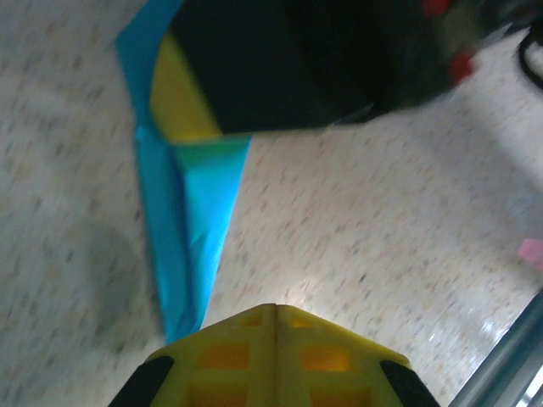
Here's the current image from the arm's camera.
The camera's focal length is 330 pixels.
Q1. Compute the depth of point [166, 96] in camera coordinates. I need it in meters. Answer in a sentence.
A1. Relative to the camera, point [166, 96] sits at a depth of 0.108 m.

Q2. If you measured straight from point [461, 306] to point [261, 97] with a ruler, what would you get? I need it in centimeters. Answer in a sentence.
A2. Taking depth into account, point [461, 306] and point [261, 97] are 18.7 cm apart.

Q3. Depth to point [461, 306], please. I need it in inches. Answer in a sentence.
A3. The estimated depth of point [461, 306] from the camera is 8.0 in.

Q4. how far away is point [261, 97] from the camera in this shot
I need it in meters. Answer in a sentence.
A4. Along the camera's viewing axis, point [261, 97] is 0.094 m out.

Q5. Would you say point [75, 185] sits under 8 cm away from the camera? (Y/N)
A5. N

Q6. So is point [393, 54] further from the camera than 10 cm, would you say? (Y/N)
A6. N

